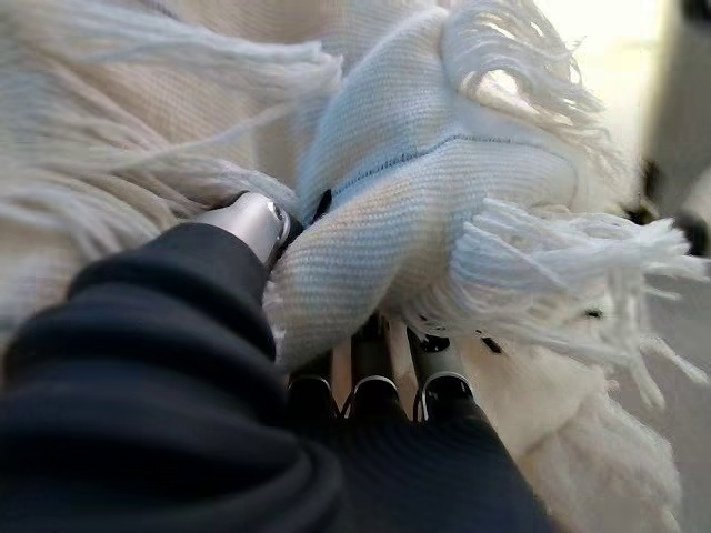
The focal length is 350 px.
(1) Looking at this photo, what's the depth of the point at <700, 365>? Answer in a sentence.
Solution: The estimated depth of the point at <700, 365> from the camera is 352 mm.
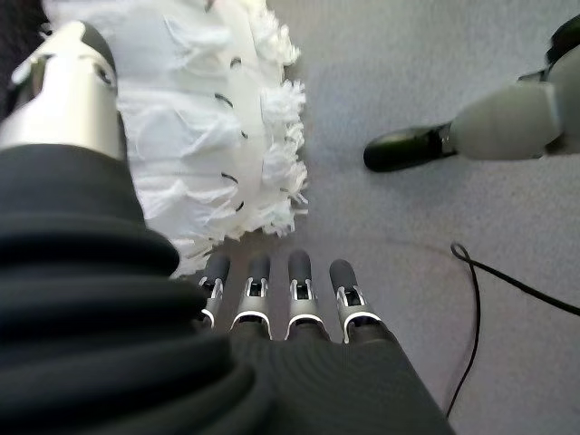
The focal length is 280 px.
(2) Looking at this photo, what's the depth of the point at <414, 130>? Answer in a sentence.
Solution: The estimated depth of the point at <414, 130> from the camera is 496 mm.
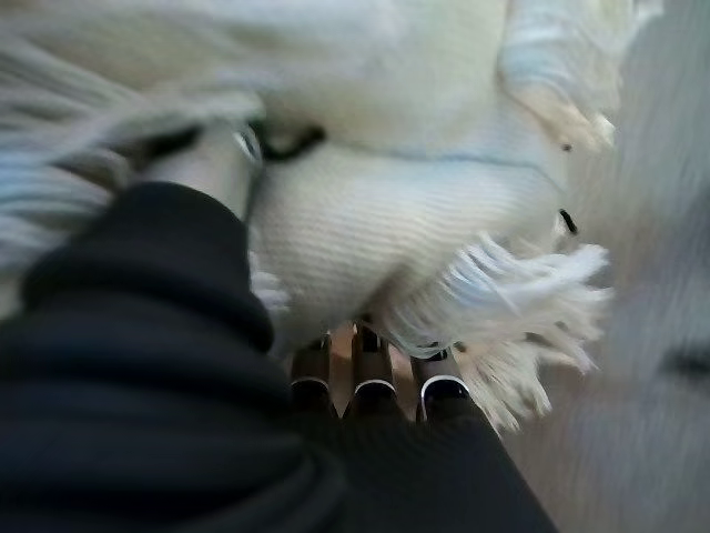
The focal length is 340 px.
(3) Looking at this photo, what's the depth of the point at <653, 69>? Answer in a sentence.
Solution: The estimated depth of the point at <653, 69> from the camera is 237 mm.
